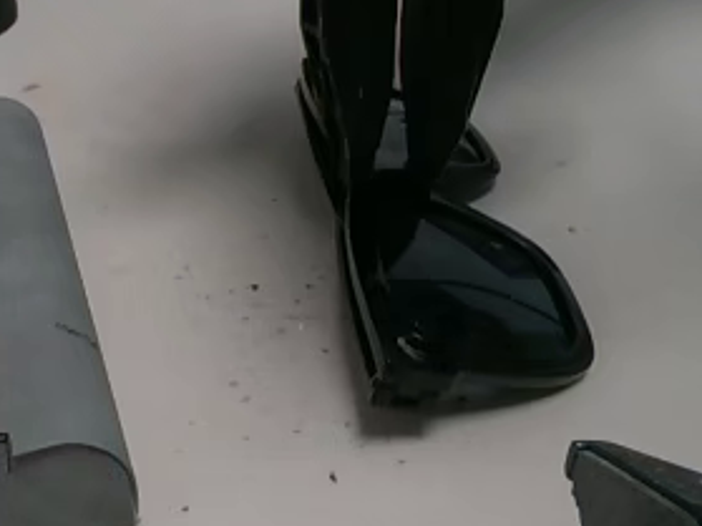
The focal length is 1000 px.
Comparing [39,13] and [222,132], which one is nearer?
[222,132]

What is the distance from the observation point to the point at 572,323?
0.686 feet

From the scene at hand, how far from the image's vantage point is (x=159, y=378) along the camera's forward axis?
21.0 centimetres

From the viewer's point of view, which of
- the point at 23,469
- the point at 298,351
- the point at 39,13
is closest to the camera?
the point at 23,469

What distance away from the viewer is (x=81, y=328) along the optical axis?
7.35 inches

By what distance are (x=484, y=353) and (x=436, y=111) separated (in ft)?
0.185

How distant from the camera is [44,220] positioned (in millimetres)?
219

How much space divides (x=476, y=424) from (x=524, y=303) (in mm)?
31

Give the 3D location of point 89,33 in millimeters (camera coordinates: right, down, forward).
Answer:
(-101, -88, 382)

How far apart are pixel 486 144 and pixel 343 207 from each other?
2.45 inches

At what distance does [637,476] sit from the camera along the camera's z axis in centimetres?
11.0

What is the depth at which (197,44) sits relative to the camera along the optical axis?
367 mm

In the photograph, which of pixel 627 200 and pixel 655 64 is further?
pixel 655 64

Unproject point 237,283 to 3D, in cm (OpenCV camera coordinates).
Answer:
(-2.7, 0.5, 23.9)

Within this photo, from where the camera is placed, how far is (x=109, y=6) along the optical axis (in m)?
0.406

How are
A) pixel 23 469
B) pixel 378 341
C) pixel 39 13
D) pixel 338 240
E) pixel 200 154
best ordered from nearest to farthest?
pixel 23 469 < pixel 378 341 < pixel 338 240 < pixel 200 154 < pixel 39 13

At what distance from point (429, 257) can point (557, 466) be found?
0.057 metres

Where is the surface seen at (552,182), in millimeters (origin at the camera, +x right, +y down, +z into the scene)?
(51, -20, 271)

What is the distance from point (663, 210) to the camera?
0.841 ft

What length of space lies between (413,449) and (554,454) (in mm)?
26

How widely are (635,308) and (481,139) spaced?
74 mm

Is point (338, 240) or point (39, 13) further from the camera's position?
point (39, 13)

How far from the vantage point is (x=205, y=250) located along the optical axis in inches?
9.88
